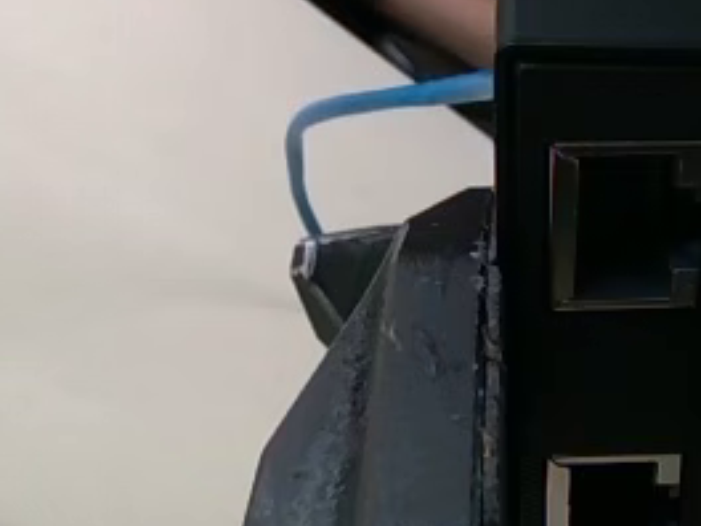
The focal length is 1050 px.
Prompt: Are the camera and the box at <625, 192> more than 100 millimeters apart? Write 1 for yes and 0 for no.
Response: 0

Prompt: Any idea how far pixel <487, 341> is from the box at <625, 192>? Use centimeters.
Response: Just about 1.7 centimeters.

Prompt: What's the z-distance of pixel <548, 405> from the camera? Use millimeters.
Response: Roughly 86 millimeters from the viewpoint.

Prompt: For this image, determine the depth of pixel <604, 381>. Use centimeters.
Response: The camera is 8.4 centimeters from pixel <604, 381>.

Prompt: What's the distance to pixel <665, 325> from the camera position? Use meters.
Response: Around 0.082 meters.

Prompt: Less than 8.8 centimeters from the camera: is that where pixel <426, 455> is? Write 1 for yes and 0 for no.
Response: 1

